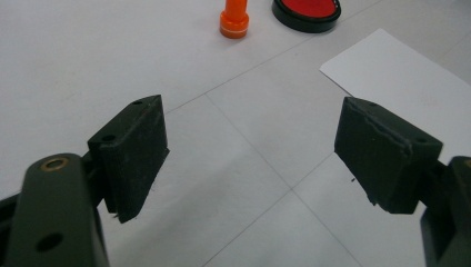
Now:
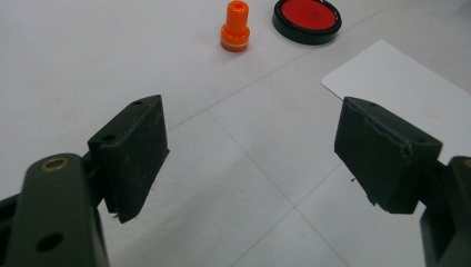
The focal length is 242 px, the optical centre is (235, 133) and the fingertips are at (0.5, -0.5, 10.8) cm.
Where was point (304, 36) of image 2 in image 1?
[304, 23]
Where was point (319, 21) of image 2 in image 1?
[318, 9]
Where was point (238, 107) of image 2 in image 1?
[236, 92]
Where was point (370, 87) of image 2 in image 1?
[369, 75]
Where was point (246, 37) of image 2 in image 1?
[245, 23]
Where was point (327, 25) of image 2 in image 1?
[326, 12]
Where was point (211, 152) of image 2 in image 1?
[209, 136]
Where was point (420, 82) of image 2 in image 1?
[419, 71]
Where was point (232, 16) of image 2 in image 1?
[231, 3]
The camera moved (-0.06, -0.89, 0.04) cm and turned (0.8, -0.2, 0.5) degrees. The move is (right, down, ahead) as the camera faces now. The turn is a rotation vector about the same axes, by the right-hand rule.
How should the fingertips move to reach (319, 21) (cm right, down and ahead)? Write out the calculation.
In image 1: (318, 9)
Lens distortion: small
Without the rotation = (318, 9) rotated by (-0.8, 0.2, -0.5) degrees = (317, 12)
Parallax in y = 12 - 21 = -9 px, too small to triangulate
Depth by eye ≈ 23.5 cm
Right of the camera = (x - centre x) * depth / focal length = (319 - 235) * 23.5 / 242 = 8.2 cm
Down from the camera = (y - centre y) * depth / focal length = (21 - 133) * 23.5 / 242 = -10.9 cm
Offset = (right, down, depth) - fingertips = (8.2, -10.9, 23.5) - (0.5, -0.5, 10.8) = (7.7, -10.4, 12.7) cm
Between the fingers? no
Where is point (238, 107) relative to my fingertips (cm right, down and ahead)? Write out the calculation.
In image 1: (236, 92)
Lens distortion: small
Without the rotation = (236, 92) rotated by (-0.8, 0.2, -0.5) degrees = (236, 95)
Parallax in y = 95 - 107 = -12 px
Pixels from centre = 95 - 133 = -38 px
Depth = (focal length * move down - pixels from centre * move ahead) / parallax = (242 * (-0.89) - (-38) * 0.04) / (-12) = (-215.38 - (-1.52)) / (-12) = -213.86 / (-12) = 17.8 cm
Right of the camera = (x - centre x) * depth / focal length = (238 - 235) * 17.8 / 242 = 0.2 cm
Down from the camera = (y - centre y) * depth / focal length = (107 - 133) * 17.8 / 242 = -1.9 cm
Offset = (right, down, depth) - fingertips = (0.2, -1.9, 17.8) - (0.5, -0.5, 10.8) = (-0.3, -1.4, 7.0) cm
Between the fingers? no
